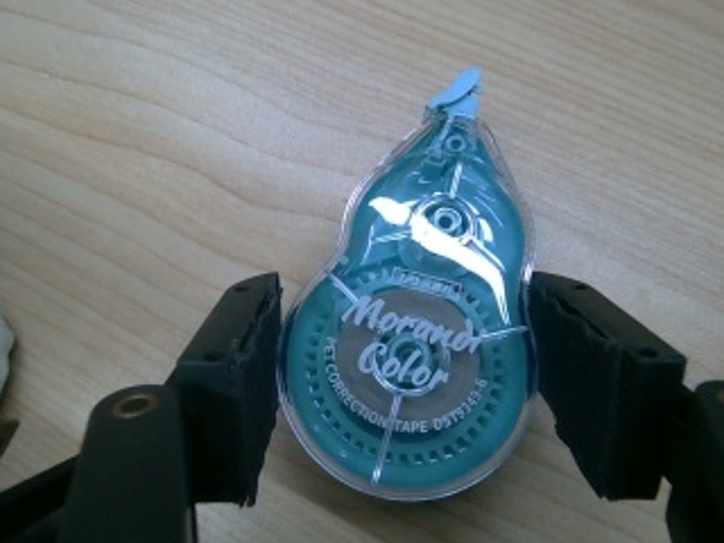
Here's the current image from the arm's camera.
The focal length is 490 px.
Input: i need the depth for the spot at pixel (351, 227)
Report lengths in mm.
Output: The spot at pixel (351, 227) sits about 91 mm away.
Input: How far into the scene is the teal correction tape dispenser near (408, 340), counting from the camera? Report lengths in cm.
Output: 8.3 cm.
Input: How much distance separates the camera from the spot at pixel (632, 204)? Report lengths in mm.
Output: Maybe 128 mm.
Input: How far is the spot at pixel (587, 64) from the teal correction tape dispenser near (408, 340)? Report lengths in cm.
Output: Just about 10.6 cm.
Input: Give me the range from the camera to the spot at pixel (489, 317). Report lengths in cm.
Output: Its depth is about 8.5 cm.
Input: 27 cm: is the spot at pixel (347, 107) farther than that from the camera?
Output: No.
